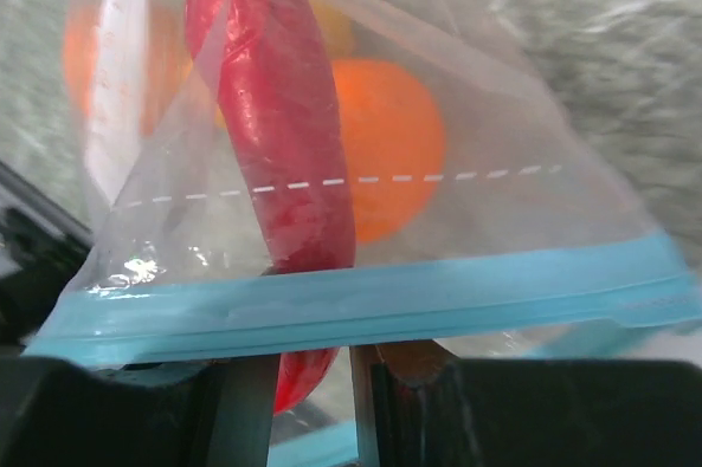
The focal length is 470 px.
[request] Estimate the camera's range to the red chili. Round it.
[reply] Depth: 4in.
